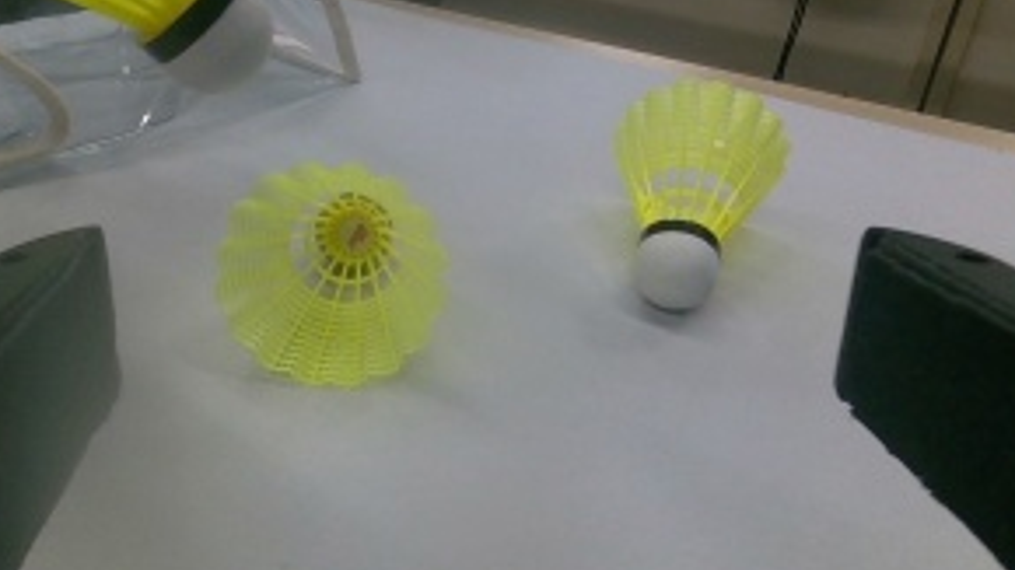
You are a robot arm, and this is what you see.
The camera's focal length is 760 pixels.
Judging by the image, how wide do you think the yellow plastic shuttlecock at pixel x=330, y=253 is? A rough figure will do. 0.06 m
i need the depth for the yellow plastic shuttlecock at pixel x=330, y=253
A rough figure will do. 0.25 m
